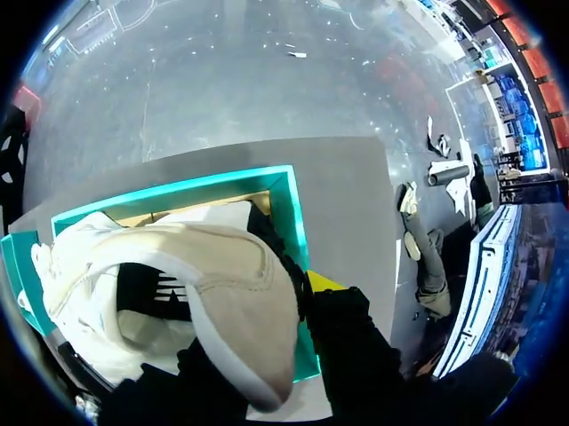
Looking through the camera, the spot at pixel x=371, y=291 is about 376 millimetres away.
From the camera's viewpoint, the farther of the spot at pixel x=230, y=131 and the spot at pixel x=291, y=160 is the spot at pixel x=230, y=131.
Between the spot at pixel x=291, y=160 and the spot at pixel x=438, y=209, the distance is 2016 millimetres.
